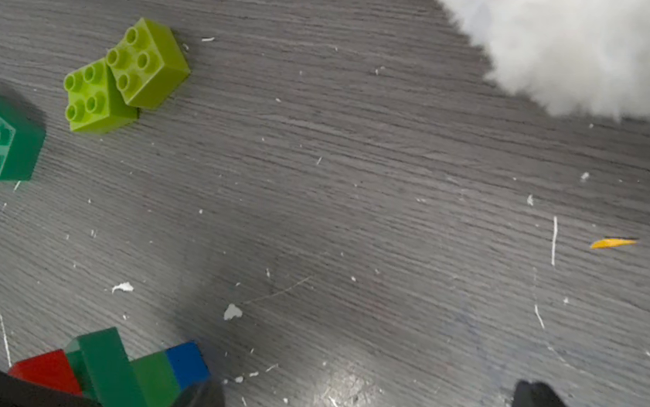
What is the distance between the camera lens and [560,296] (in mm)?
192

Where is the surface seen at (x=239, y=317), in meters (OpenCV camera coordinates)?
(-0.040, 0.048, 0.269)

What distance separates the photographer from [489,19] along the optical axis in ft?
0.286

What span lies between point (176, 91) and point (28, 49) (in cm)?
14.2

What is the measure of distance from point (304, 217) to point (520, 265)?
9.9 centimetres

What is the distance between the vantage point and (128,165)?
0.309 m

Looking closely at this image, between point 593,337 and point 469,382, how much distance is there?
5.0 centimetres

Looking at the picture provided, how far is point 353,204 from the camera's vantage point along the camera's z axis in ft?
0.772

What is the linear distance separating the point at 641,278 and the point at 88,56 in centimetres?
31.7

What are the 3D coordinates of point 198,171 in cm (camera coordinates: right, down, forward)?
(-6.5, -1.8, 28.2)

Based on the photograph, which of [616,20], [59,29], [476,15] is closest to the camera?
[616,20]

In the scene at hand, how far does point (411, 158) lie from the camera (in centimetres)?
22.0

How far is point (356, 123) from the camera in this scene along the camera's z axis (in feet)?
0.767

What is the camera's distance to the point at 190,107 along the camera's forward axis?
285 millimetres

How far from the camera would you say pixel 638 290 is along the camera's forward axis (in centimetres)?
17.8

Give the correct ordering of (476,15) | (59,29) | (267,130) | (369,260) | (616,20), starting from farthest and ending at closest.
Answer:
(59,29)
(267,130)
(369,260)
(476,15)
(616,20)

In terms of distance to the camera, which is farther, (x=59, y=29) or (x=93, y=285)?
(x=59, y=29)

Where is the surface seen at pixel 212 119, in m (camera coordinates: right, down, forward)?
(-0.058, -0.043, 0.277)

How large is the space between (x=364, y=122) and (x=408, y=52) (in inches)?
1.39

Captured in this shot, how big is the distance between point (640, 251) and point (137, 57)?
246 mm

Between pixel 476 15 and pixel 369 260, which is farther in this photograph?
pixel 369 260

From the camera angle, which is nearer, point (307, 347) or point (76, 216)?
point (307, 347)

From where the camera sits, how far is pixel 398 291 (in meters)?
0.225
